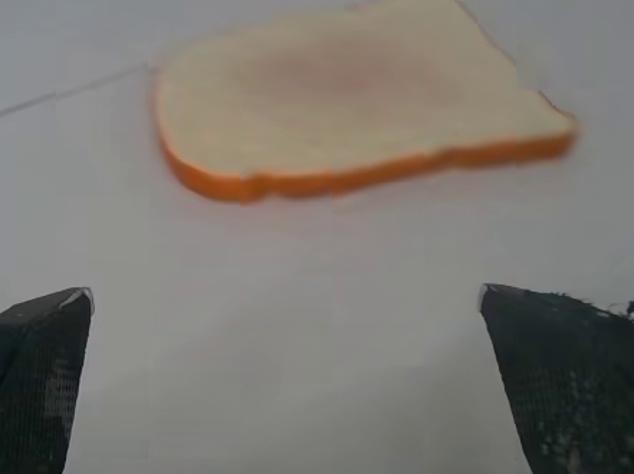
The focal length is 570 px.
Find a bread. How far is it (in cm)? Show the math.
Position in the image: (341, 101)
Opposite edges: (157, 128), (517, 69)
Apparent span = √((517 - 157)² + (128 - 69)²) = 365 px
Actual span ≈ 13.9 cm
Distance = focal length · actual span / apparent span = 570 · 13.9 / 365 = 21.7 cm
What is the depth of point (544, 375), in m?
0.082
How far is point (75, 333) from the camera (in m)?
0.093
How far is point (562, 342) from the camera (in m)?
0.077
